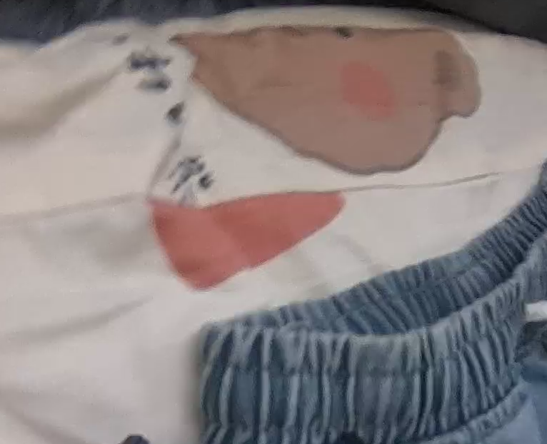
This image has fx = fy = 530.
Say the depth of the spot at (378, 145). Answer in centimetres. 26.8cm
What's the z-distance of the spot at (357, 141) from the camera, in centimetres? 26.1cm
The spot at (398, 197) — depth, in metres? 0.261m
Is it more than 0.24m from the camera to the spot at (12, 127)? no
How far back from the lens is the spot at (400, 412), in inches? 5.9in
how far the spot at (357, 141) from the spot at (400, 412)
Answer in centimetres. 14.8cm
